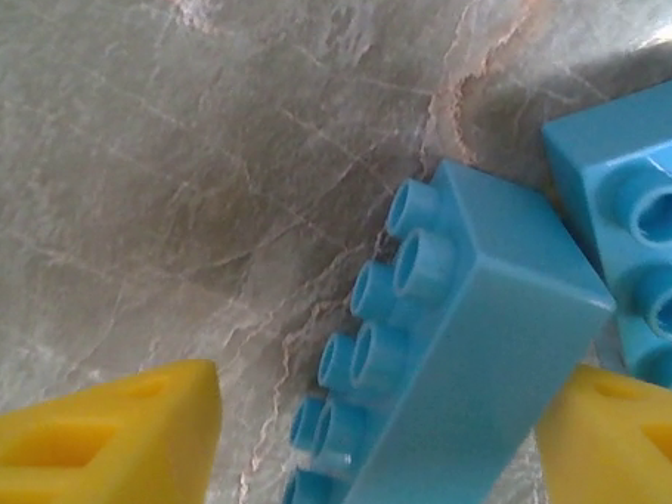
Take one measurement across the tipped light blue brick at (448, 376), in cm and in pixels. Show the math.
Actual size ≈ 2.7 cm
Endpoints: (356, 333), (538, 418)
Size in pixels = √((538 - 356)² + (418 - 333)²) = 201 px
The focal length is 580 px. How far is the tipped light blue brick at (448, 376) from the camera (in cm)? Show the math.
Distance from the camera = focal length · actual size / size in pixels = 580 · 2.7 / 201 = 7.8 cm
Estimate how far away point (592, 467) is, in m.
0.069
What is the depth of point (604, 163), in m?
0.077
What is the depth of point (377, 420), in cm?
8.0
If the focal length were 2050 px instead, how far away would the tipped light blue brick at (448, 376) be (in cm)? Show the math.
Distance from the camera = focal length · actual size / size in pixels = 2050 · 2.7 / 201 = 27.5 cm
